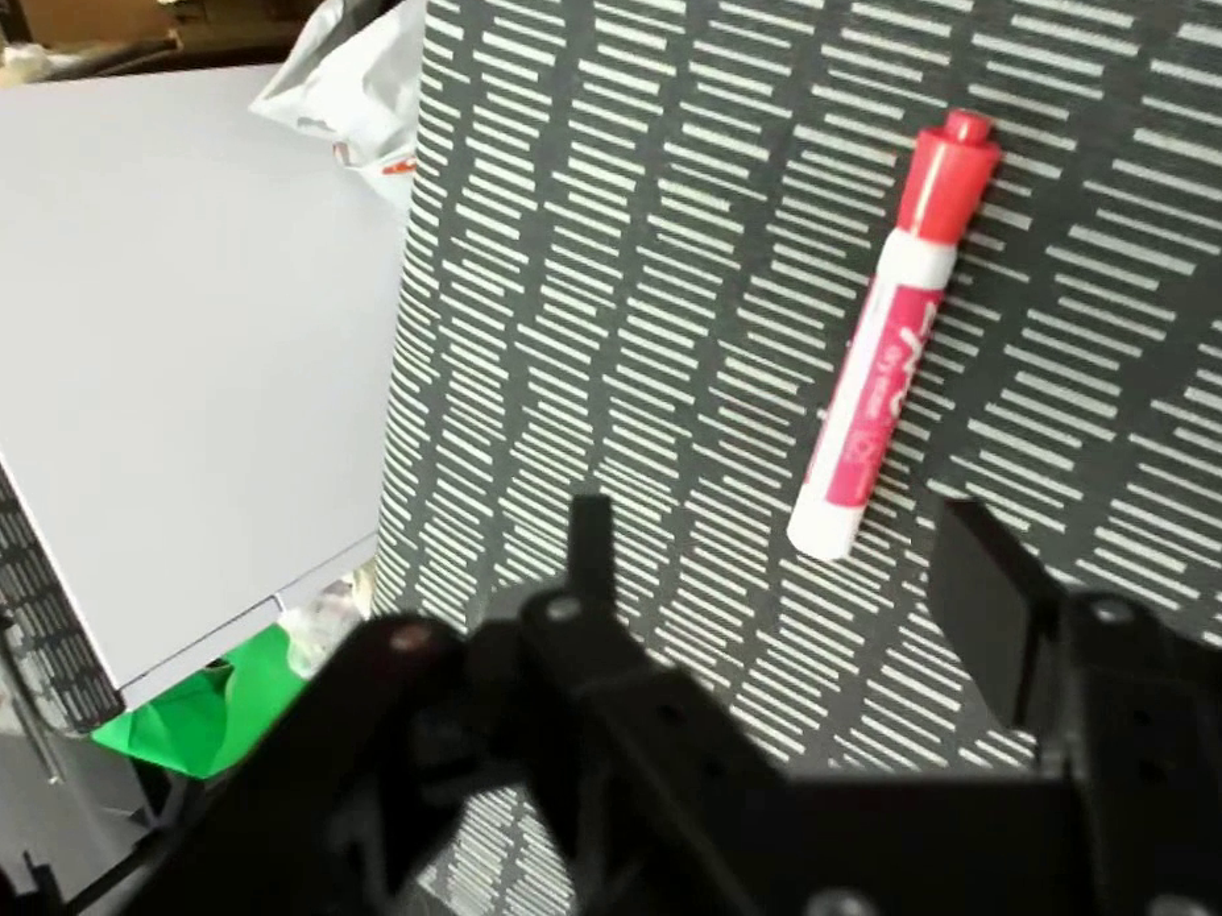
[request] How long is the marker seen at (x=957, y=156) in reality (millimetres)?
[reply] 123 millimetres.
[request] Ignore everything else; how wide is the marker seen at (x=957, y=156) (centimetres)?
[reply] Around 1.7 centimetres, I'd say.
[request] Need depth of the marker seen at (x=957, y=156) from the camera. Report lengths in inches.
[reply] About 8.5 inches.
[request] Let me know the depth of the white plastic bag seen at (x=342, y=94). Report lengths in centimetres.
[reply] Somewhere near 72.3 centimetres.
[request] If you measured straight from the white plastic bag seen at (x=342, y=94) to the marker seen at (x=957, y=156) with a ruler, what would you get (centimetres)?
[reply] Roughly 60.6 centimetres.
